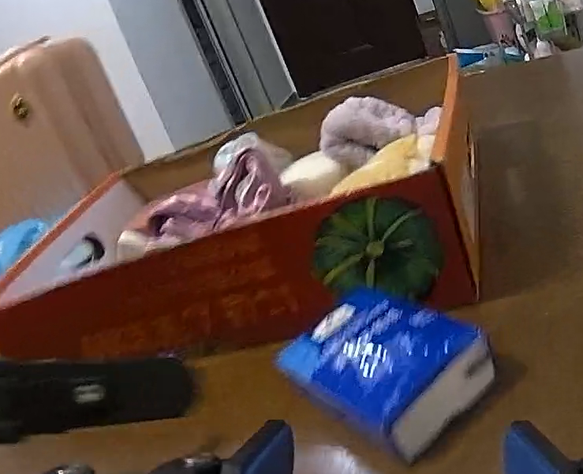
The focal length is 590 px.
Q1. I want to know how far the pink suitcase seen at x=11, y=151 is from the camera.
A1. The estimated depth of the pink suitcase seen at x=11, y=151 from the camera is 0.64 metres.

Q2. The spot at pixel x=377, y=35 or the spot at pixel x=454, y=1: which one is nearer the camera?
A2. Between the spot at pixel x=454, y=1 and the spot at pixel x=377, y=35, the nearer to the camera turns out to be the spot at pixel x=454, y=1.

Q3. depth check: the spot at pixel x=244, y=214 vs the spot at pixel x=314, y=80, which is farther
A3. Measured from the camera, the farther of the spot at pixel x=244, y=214 and the spot at pixel x=314, y=80 is the spot at pixel x=314, y=80.

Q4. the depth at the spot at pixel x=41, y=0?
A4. Relative to the camera, the spot at pixel x=41, y=0 sits at a depth of 2.70 metres.

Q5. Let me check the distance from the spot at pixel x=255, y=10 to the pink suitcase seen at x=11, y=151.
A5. The real-world distance between the spot at pixel x=255, y=10 and the pink suitcase seen at x=11, y=151 is approximately 4.33 metres.

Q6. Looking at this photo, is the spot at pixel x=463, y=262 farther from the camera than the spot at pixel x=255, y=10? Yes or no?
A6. No.

